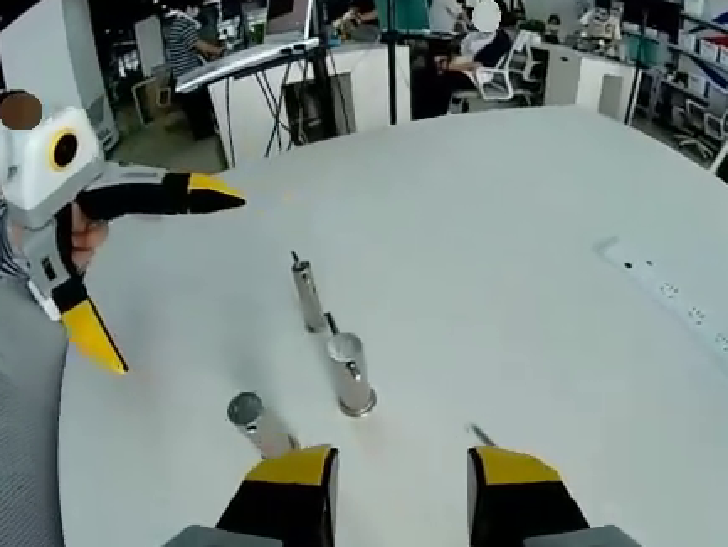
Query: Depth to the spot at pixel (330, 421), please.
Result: Somewhere near 22.1 centimetres.
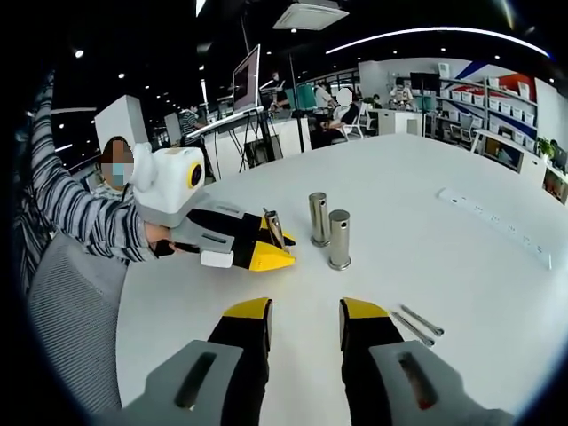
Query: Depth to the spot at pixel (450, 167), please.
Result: Somewhere near 39.2 centimetres.
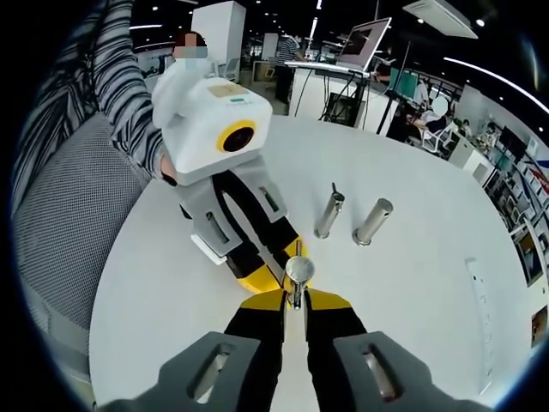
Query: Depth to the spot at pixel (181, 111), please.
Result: Somewhere near 8.7 centimetres.
